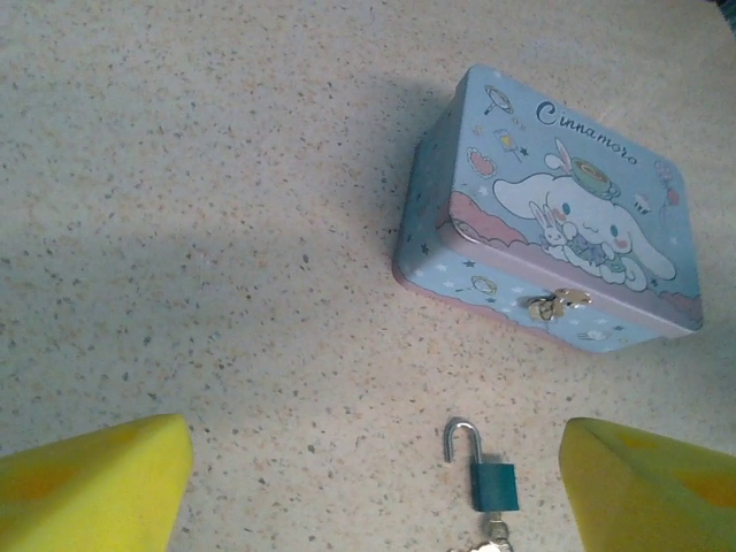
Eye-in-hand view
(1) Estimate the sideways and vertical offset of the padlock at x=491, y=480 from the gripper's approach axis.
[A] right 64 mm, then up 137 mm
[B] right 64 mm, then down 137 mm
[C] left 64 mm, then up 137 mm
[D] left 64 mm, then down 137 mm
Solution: [B] right 64 mm, then down 137 mm
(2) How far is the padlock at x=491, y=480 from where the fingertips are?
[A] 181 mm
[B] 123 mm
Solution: [A] 181 mm
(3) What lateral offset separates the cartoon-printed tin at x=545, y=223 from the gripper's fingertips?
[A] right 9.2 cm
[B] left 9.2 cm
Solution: [A] right 9.2 cm
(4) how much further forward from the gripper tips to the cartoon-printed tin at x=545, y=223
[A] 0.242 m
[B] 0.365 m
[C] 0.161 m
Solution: [C] 0.161 m
